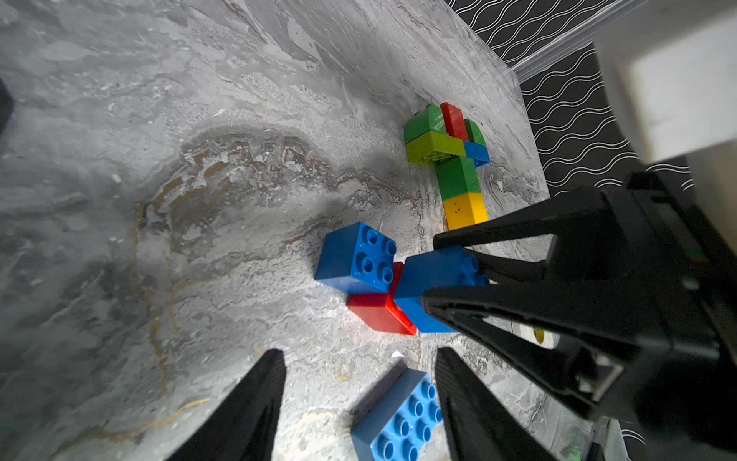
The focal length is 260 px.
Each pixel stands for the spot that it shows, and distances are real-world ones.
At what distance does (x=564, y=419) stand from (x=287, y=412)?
44.8cm

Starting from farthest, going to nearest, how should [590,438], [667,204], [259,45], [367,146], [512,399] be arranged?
1. [590,438]
2. [512,399]
3. [367,146]
4. [259,45]
5. [667,204]

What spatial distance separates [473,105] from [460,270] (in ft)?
1.230

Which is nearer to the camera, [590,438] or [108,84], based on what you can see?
[108,84]

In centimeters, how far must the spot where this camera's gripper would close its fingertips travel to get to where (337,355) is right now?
7.9

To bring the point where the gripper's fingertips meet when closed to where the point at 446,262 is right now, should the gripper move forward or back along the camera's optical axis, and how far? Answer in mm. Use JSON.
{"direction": "forward", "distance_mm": 50}

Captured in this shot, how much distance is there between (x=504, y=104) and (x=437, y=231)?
42.1 cm

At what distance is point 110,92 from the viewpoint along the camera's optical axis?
120 millimetres

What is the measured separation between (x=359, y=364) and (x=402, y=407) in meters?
0.036

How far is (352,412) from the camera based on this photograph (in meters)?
0.164

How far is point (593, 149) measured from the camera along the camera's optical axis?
0.599m

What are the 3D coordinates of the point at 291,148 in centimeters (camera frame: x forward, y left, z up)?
(17.8, 4.9, 4.5)

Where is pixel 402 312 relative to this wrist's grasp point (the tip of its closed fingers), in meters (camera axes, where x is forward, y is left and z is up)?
(0.064, -0.024, -0.004)

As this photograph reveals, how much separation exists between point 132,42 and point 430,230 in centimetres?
25.0

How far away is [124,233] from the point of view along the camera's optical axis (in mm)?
113

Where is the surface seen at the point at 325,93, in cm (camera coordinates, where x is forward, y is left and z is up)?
(21.1, 3.0, 9.5)

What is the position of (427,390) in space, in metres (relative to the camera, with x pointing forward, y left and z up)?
(0.180, -0.045, -0.113)

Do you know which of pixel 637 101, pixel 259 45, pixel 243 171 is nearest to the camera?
pixel 637 101

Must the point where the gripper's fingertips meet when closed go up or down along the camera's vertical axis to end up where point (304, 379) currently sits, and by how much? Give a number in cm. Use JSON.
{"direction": "down", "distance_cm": 3.7}

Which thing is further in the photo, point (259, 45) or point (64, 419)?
point (259, 45)

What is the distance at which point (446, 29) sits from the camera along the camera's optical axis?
1.375 ft

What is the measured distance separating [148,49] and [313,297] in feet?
0.509

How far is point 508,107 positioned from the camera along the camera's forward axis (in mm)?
553

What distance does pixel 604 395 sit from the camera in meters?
0.095

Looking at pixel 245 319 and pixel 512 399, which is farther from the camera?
pixel 512 399

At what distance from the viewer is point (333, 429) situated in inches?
6.06

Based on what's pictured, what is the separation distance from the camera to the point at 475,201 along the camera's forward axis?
276mm
